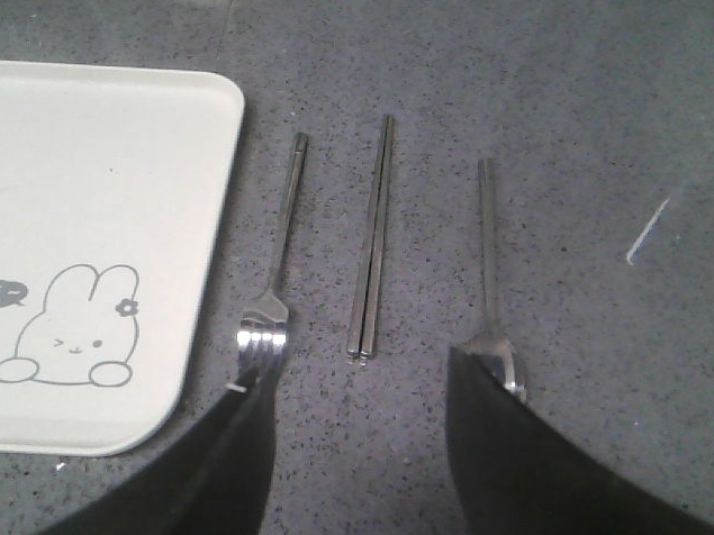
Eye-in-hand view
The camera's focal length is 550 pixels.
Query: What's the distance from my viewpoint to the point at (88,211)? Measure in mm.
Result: The point at (88,211) sits 334 mm from the camera.
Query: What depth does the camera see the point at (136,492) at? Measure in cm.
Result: Relative to the camera, the point at (136,492) sits at a depth of 7.1 cm.
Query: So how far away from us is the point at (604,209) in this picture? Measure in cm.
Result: Looking through the camera, the point at (604,209) is about 35.2 cm away.
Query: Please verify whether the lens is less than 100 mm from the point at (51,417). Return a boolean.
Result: false
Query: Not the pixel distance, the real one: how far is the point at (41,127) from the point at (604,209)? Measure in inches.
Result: The point at (604,209) lies at a distance from the point at (41,127) of about 14.7 in.
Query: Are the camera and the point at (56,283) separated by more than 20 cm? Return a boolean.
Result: true
